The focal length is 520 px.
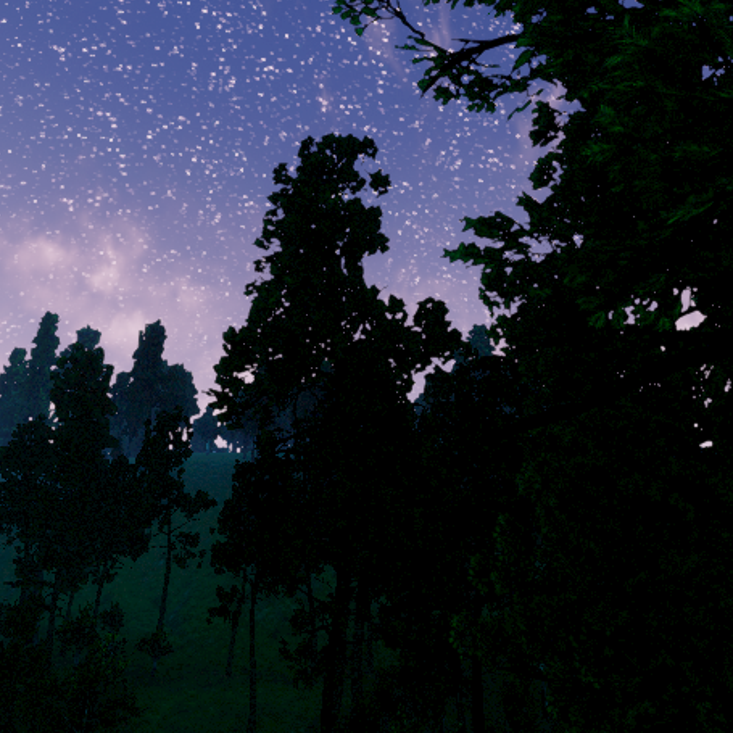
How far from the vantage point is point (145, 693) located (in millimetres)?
55199

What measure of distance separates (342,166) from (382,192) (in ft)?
17.4

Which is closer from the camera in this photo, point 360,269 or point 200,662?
point 360,269

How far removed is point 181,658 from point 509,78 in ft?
240

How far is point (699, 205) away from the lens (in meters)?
3.91

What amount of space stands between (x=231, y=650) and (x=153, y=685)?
8.73 meters

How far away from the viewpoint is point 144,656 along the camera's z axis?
6501 cm

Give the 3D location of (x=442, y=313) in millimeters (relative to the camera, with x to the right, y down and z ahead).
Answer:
(5689, -4234, 39081)

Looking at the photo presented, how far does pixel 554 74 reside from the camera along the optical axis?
26.7 feet

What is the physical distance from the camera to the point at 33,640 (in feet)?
231

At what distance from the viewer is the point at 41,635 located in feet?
240

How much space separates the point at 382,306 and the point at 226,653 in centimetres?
5391

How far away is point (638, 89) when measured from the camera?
3.72 metres

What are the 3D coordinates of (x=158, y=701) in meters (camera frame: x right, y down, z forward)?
(-21.14, 33.65, 53.45)

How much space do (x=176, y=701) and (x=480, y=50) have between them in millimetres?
62789

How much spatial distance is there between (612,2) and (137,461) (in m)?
72.7

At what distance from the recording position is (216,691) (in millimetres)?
56096

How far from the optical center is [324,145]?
1864 inches

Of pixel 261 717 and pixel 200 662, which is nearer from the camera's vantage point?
pixel 261 717

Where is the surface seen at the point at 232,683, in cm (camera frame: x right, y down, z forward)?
(-1496, 3495, 5888)
